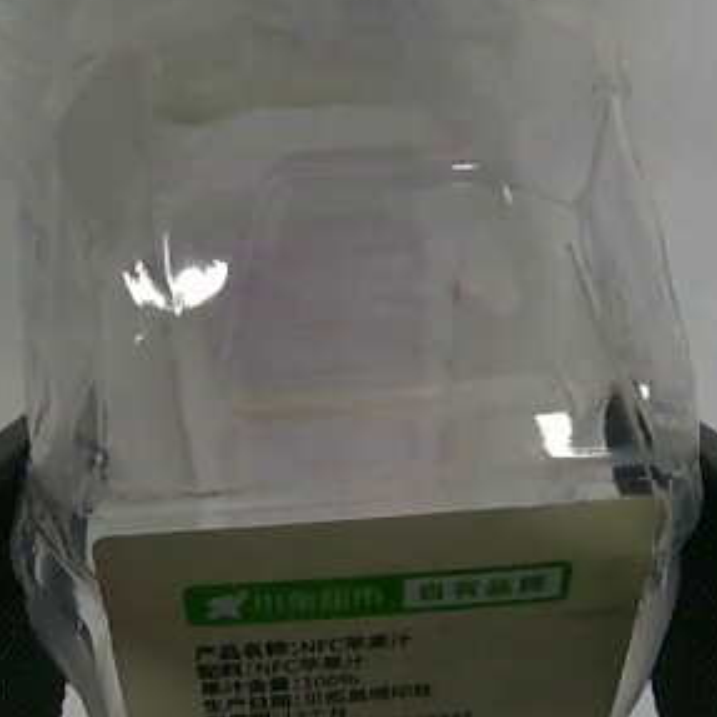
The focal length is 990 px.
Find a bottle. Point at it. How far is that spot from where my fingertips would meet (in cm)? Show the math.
Where the fingertips would meet: pixel (362, 373), depth ≈ 14.9 cm
Bottle: pixel (283, 625), depth ≈ 9.3 cm
Ahead = object depth − fingertip depth = 9.3 − 14.9 = -5.6 cm
Right of the fingertips ≈ -0.7 cm
Down from the fingertips ≈ 1.7 cm
Total distance = √(ahead² + right² + down²) = √((-5.6)² + (-0.7)² + 1.7²) = 5.9 cm
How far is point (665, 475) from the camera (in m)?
0.103
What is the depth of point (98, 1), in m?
0.144
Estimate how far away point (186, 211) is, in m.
0.146
